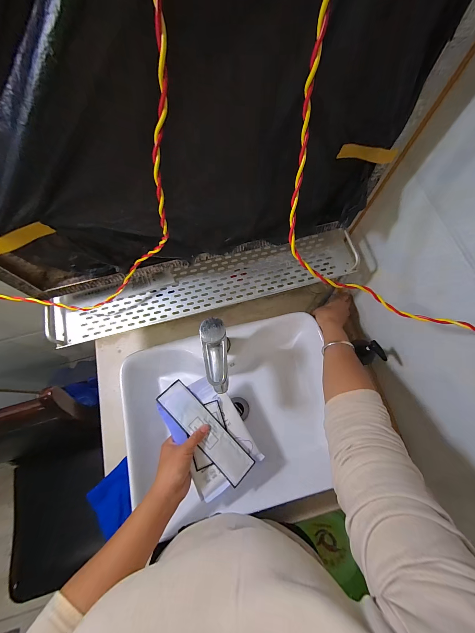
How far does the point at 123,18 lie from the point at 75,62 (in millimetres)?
46

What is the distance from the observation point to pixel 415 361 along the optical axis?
47.5cm

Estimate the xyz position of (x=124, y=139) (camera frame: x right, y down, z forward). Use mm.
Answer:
(-111, -175, 244)

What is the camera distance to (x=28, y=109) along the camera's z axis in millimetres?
195

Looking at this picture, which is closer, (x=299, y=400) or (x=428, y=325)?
(x=428, y=325)

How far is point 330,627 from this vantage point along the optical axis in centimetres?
16.4

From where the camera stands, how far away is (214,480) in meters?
0.46

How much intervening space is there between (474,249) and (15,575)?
1.43 m

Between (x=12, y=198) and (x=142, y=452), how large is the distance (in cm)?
46.8

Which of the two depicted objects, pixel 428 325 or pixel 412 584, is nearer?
pixel 412 584

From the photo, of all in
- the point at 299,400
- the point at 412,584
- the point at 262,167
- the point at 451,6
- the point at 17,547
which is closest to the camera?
the point at 412,584

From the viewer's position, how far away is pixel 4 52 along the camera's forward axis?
178 millimetres

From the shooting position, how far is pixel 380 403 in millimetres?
364

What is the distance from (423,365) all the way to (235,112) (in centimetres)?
51.5

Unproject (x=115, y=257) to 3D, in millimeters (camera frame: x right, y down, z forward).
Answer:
(-194, -94, 391)

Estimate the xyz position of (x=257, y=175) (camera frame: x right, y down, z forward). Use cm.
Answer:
(2.9, -21.1, 36.9)

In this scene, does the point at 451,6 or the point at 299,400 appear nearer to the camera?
the point at 451,6

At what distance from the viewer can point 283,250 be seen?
50.5 centimetres

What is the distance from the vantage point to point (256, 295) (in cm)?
48.0

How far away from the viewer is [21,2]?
16.0cm

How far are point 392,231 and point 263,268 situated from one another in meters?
0.25

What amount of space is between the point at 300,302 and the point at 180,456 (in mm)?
497

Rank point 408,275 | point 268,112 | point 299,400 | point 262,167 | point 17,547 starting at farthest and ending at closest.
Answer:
point 17,547
point 299,400
point 408,275
point 262,167
point 268,112
